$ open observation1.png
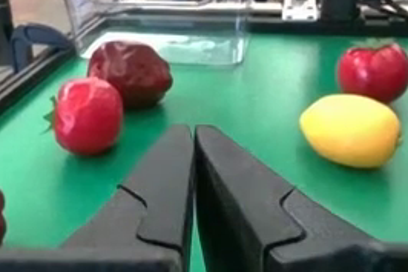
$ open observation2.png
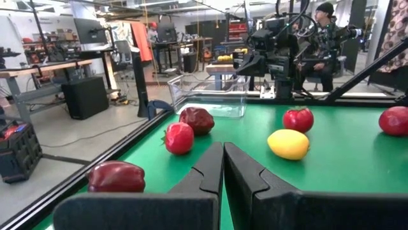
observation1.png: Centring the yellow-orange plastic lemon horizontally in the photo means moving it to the left.
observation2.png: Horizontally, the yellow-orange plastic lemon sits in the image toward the right.
